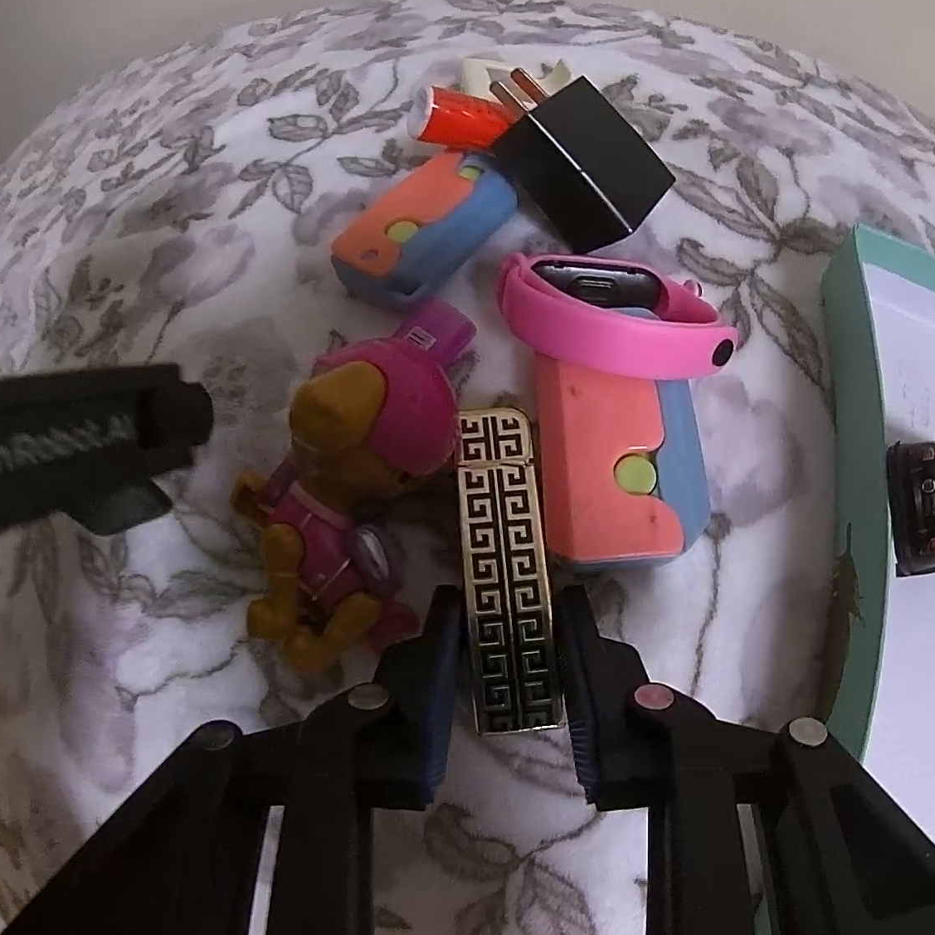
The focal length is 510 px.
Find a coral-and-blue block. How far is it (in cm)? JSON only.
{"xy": [615, 463], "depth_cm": 11.8}
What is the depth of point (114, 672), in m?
0.12
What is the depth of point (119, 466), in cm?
6.2
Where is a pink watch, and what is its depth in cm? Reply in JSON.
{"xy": [606, 318], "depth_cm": 11.4}
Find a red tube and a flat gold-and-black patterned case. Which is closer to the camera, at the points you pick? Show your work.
Red tube: pixel (457, 119), depth ≈ 14.0 cm
Flat gold-and-black patterned case: pixel (504, 546), depth ≈ 11.6 cm
Compare the depths: 11.6 < 14.0
Closer to the camera: flat gold-and-black patterned case
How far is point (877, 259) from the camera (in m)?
0.14
